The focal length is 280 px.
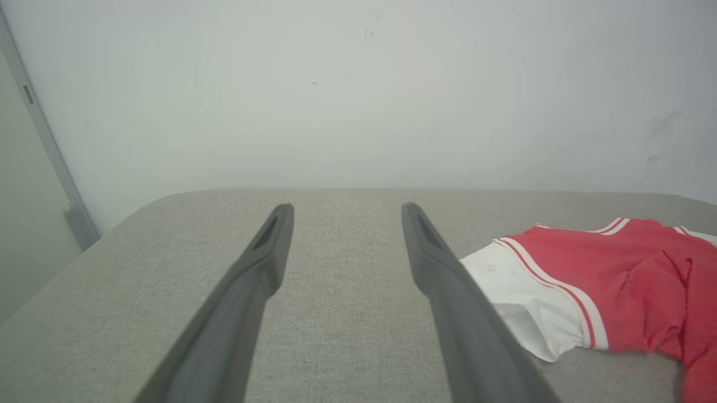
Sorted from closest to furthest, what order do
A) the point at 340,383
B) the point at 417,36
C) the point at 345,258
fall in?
1. the point at 340,383
2. the point at 345,258
3. the point at 417,36

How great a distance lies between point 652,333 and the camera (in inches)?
8.31

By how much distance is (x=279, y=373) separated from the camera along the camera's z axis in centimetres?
20.4

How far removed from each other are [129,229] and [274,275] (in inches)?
16.51

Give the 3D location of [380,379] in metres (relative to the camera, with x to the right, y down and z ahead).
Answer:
(0.017, 0.138, 0.202)

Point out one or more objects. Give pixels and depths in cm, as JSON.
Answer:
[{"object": "garment", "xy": [633, 280], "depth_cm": 24.7}]

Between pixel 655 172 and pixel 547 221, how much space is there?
59.8 cm

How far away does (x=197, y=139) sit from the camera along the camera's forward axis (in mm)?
604

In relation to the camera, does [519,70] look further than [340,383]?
Yes

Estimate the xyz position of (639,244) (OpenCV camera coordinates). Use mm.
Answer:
(347, 61, 321)

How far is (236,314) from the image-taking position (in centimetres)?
6.3

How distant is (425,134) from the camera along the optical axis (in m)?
0.61

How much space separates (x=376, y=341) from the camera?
22.7 cm

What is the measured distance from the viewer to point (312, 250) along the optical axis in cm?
32.2

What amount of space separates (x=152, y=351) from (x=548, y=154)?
791mm

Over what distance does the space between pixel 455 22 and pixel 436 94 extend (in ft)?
0.44

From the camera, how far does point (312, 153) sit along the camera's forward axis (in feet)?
2.05

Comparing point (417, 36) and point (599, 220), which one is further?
point (417, 36)
